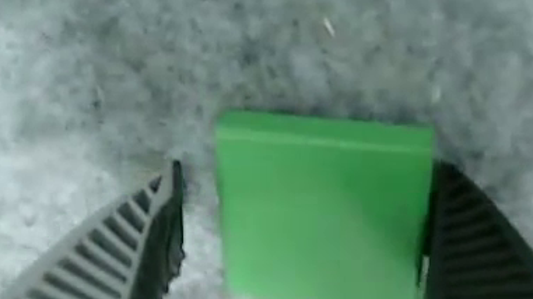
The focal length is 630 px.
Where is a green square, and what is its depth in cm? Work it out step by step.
Location: (323, 197)
Edges: (222, 208), (421, 226)
Size in pixels = sqrt((421 - 222)**2 + (226 - 208)**2) = 200 px
True size ~ 3.4 cm
Depth = focal length * true size / size in pixels = 630 * 3.4 / 200 = 10.7 cm
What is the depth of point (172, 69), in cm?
10.5
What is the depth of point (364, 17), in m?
0.100
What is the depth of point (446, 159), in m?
0.111
